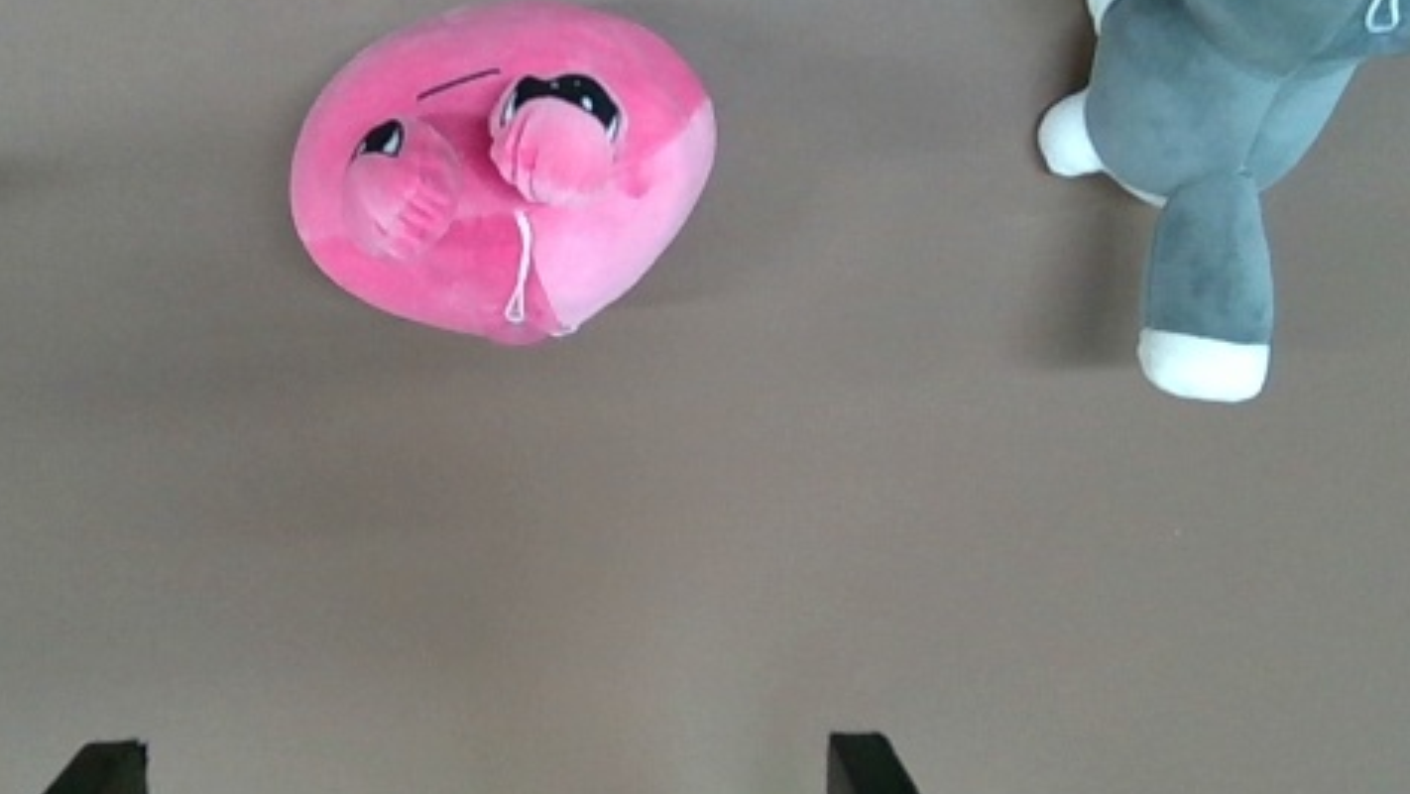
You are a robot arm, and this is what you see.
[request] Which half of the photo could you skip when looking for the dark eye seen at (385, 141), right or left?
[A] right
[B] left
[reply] [A]
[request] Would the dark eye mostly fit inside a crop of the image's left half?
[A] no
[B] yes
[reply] [B]
